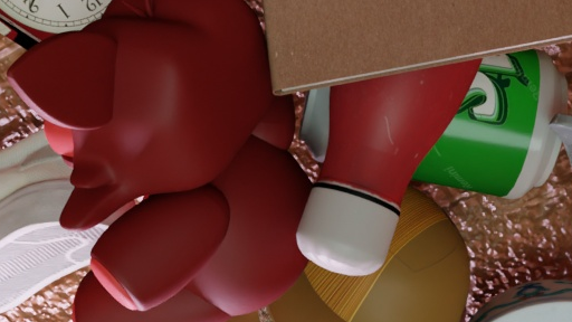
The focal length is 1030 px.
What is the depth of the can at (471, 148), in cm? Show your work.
Edges: (307, 97), (562, 146)
Actual size: about 14.8 cm
Size in the image = sqrt((562 - 307)^2 + (146 - 97)^2) = 260 px
Distance from the camera = focal length * actual size / size in the image = 1030 * 14.8 / 260 = 58.6 cm
